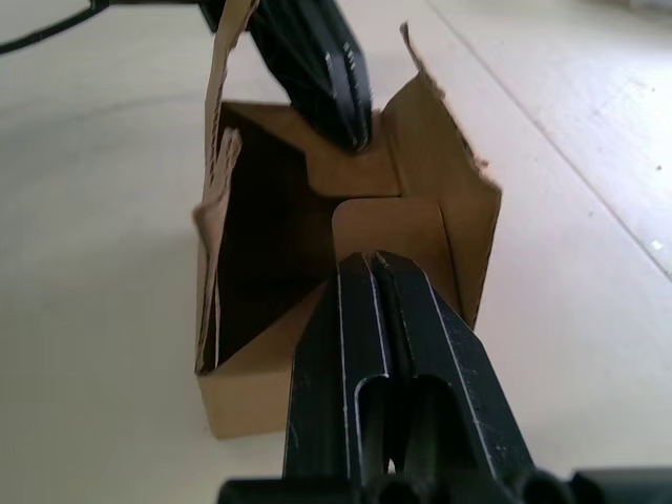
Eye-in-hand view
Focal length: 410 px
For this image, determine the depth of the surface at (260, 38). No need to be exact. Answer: Depth: 14cm.
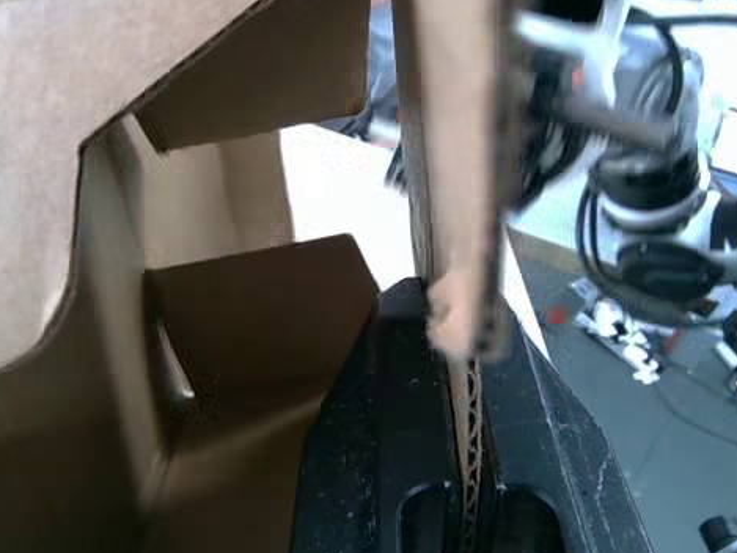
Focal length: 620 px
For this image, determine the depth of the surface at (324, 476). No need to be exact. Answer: Depth: 6cm.
